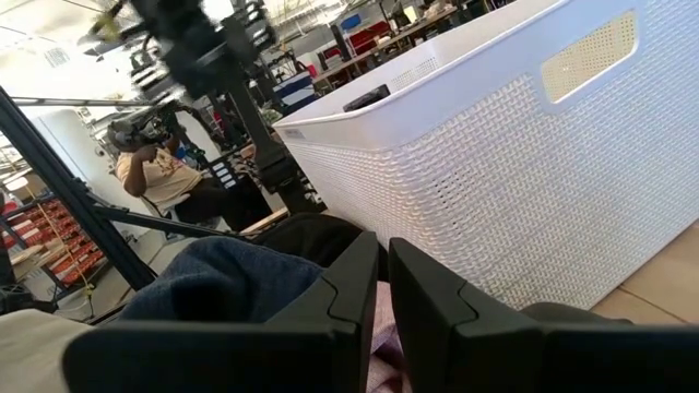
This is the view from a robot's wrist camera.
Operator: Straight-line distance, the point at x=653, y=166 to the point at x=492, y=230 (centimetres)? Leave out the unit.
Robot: 14.1
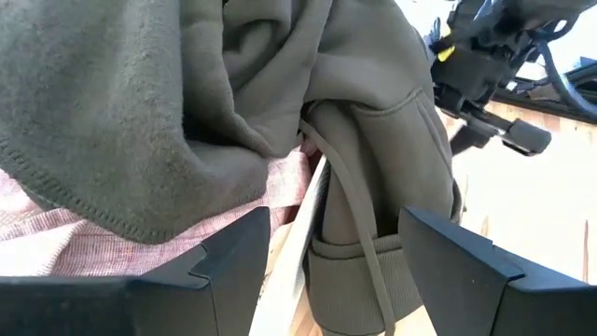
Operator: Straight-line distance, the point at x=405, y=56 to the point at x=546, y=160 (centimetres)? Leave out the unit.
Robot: 45.6
